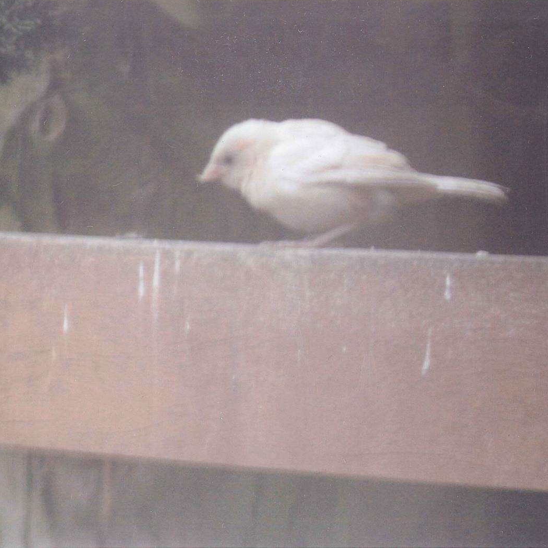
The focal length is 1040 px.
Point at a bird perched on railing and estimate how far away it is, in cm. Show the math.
Pixel: (325, 177)
Endpoints: (209, 159), (504, 200)
Apparent span = √((504 − 209)² + (200 − 159)²) = 298 px
True span ≈ 14.0 cm
Distance = focal length × true span / apparent span = 1040 × 14.0 / 298 = 48.9 cm
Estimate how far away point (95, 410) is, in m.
0.467
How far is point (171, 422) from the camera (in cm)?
46.2
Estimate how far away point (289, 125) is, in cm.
48.9
